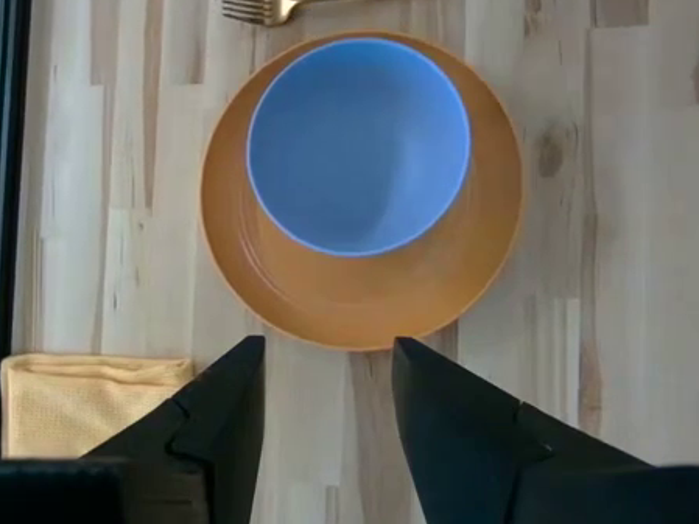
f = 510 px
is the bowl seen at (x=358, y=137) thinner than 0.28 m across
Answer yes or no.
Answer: Yes.
